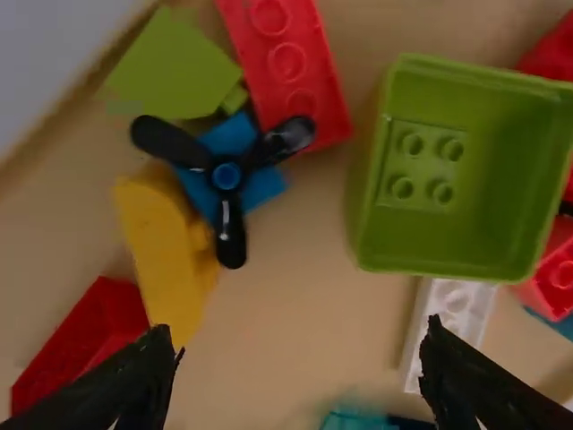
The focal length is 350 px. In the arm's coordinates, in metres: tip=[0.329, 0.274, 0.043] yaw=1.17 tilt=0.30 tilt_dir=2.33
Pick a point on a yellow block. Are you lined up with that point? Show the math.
Yellow block: at (167, 237)
Where the gripper would land: (277, 267)
Error right in the picture ≈ -0.039 m
Error up in the picture ≈ 0.024 m
Picture right, in the arm's axes = (cos(yaw), sin(yaw)) = (cos(1.17), sin(1.17)) = (0.390, 0.921)
Picture up, in the arm's axes = (-sin(yaw), cos(yaw)) = (-0.921, 0.390)
Move = error right · picture right + error up · picture up = -0.039 · (0.390, 0.921) + 0.024 · (-0.921, 0.390) = (-0.037, -0.027) m
Goal = tip + move = (0.329, 0.274) + (-0.037, -0.027) = (0.292, 0.247) m
Length of the move = √((-0.037)² + (-0.027)²) = 0.046 m
Lined up (within 0.02 m)? 0.046 ≥ 0.02, so no
